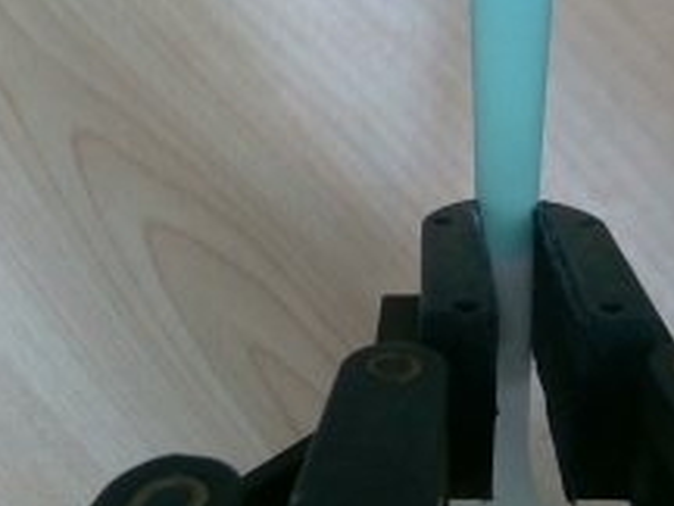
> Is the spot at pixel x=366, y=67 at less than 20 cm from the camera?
yes
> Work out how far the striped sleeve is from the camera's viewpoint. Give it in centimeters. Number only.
not in this picture
